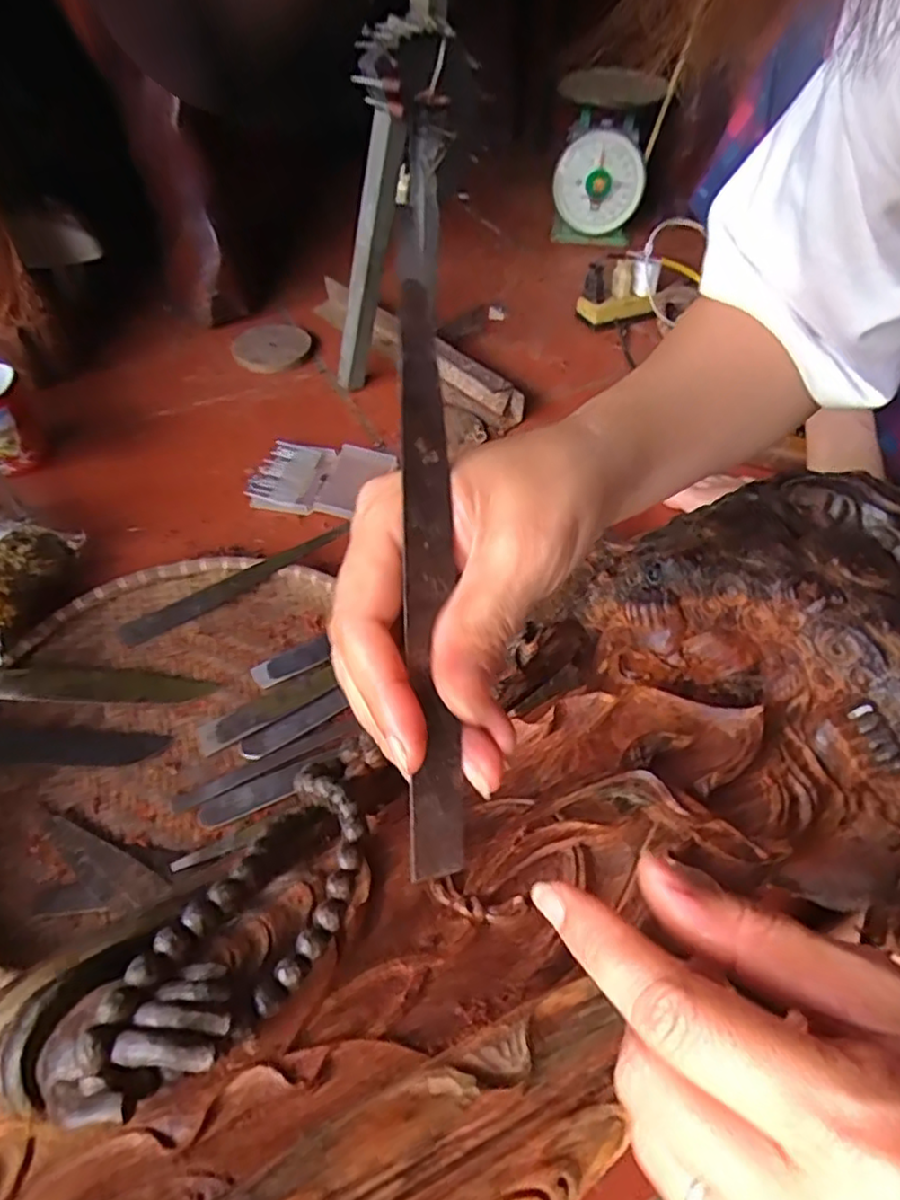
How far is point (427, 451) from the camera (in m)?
0.192
